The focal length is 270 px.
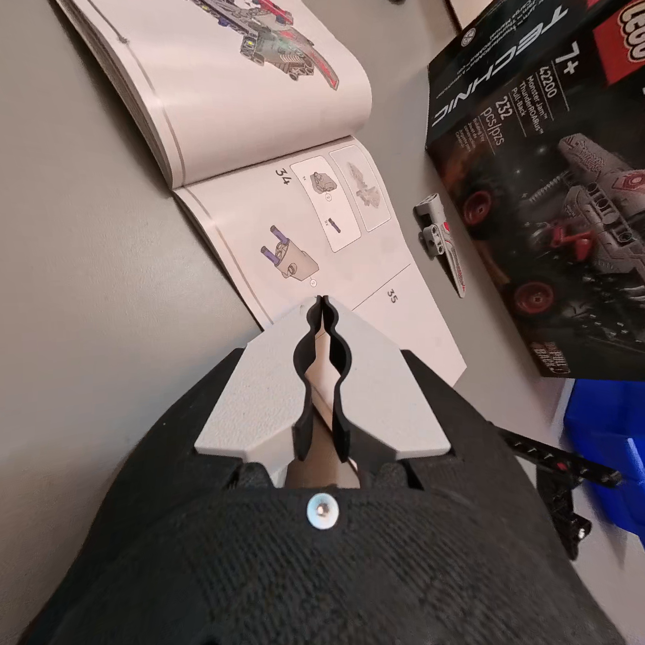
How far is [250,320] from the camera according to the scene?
0.135 m

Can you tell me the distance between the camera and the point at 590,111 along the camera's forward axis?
16.0cm

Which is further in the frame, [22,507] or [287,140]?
[287,140]

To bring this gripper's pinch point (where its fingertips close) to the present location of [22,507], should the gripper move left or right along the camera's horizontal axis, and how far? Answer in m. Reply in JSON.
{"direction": "left", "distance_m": 0.099}

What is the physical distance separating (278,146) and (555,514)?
0.251m

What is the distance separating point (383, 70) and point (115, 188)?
0.718ft

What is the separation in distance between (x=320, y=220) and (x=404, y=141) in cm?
12.0

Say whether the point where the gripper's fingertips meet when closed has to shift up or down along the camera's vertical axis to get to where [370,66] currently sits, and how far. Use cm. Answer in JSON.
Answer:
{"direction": "up", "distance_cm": 17.9}

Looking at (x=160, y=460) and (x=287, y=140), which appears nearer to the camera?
(x=160, y=460)

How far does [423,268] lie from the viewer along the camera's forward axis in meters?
0.210

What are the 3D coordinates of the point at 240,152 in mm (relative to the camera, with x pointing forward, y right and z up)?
(130, -39, 82)

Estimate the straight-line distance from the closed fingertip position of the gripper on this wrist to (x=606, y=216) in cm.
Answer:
20.1

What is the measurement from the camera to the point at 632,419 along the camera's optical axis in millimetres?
259

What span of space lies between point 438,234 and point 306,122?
123 millimetres

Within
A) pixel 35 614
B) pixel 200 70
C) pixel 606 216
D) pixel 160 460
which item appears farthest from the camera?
pixel 606 216

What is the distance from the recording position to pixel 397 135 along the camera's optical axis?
212 millimetres

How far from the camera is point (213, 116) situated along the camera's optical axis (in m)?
0.116

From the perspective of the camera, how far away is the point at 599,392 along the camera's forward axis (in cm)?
30.3

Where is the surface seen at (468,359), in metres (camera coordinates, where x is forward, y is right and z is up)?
(0.226, 0.122, -0.031)

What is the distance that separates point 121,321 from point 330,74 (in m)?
0.163

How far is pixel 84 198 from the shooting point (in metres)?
0.107

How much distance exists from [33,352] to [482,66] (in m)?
0.310

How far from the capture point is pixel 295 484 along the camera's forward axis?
137mm

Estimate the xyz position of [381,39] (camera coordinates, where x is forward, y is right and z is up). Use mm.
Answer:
(215, 47, 225)

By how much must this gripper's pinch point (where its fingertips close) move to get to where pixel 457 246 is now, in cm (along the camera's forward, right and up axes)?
(8.4, 11.8, 5.2)

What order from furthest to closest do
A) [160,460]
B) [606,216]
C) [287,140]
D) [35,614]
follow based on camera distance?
[606,216] > [287,140] > [35,614] > [160,460]

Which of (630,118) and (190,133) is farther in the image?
(630,118)
